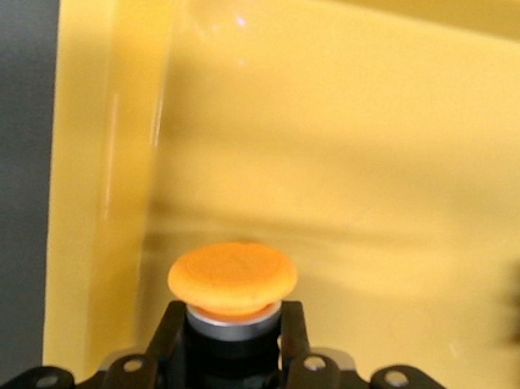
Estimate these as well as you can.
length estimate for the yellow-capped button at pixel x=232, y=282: 40 mm
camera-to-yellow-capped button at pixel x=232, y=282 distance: 143 mm
